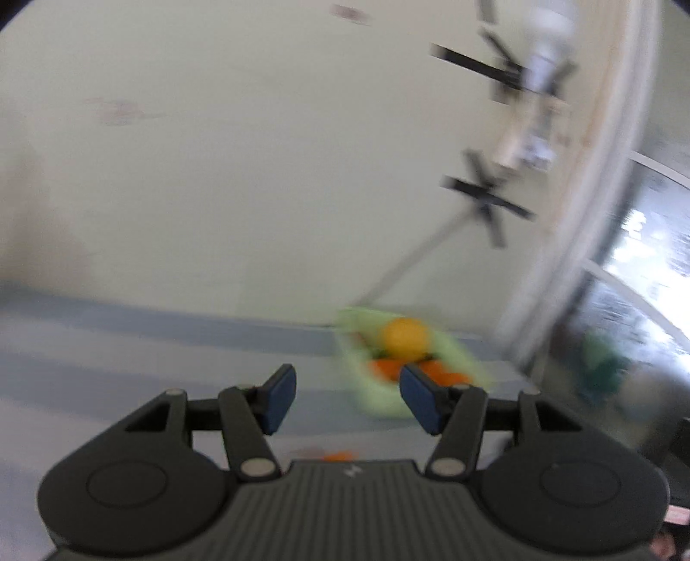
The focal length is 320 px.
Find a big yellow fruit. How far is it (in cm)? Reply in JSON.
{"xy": [406, 338], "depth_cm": 40.6}
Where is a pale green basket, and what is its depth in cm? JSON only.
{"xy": [379, 398], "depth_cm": 30.6}
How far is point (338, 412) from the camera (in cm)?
31.0
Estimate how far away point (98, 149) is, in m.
0.22
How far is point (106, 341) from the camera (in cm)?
25.5
